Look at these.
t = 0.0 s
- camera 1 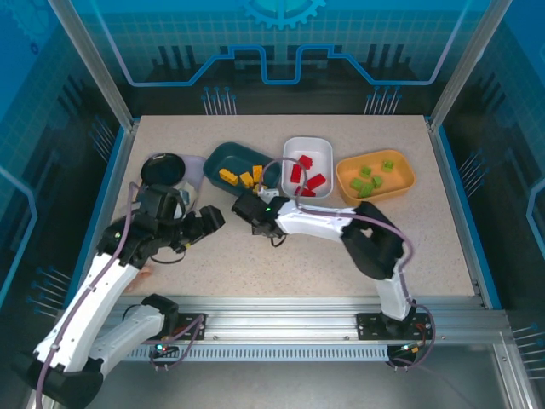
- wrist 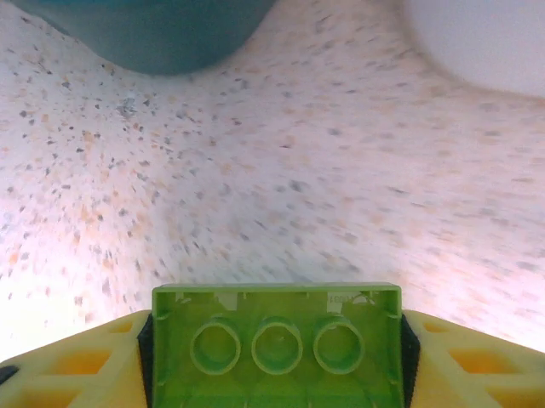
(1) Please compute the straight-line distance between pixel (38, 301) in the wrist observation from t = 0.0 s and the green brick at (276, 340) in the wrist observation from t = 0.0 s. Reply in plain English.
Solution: It's about 10.1 centimetres.
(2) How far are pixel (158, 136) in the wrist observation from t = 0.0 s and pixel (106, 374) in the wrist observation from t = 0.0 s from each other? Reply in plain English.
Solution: ~8.9 centimetres
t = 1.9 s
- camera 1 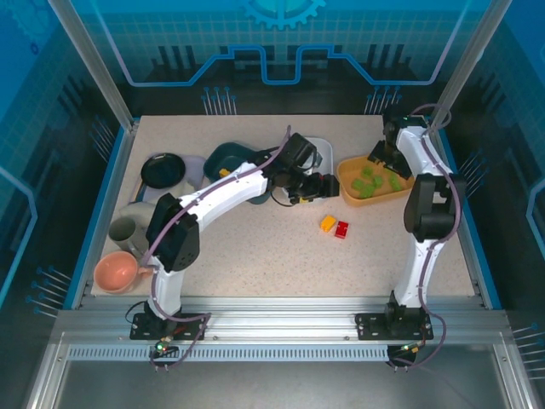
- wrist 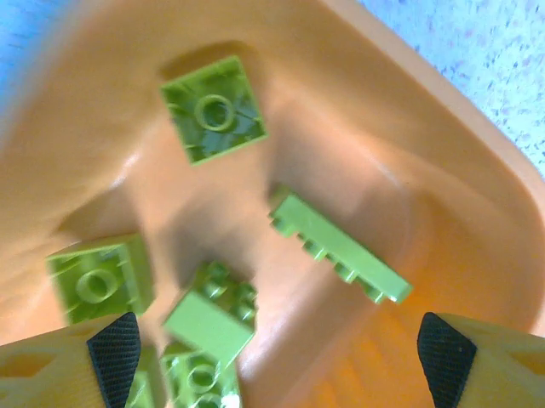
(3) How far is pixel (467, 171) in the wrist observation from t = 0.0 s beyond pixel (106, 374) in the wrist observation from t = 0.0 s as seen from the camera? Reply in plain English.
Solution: Close to 6.6 centimetres.
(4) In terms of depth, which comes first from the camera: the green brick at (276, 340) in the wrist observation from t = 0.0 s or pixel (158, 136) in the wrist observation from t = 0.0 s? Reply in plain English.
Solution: Should be the green brick at (276, 340) in the wrist observation from t = 0.0 s.
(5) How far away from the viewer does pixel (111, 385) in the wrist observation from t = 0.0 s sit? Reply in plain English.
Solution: Roughly 6.6 centimetres from the viewpoint.
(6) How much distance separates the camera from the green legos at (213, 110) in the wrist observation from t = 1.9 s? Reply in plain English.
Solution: Estimated at 12.5 centimetres.
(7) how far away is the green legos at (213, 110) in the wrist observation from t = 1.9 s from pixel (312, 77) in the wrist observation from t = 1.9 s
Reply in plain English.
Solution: I'd say 4.1 centimetres.
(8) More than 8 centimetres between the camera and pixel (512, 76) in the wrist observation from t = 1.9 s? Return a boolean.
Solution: true
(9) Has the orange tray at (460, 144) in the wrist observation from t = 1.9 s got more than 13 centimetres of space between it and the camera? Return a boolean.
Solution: false
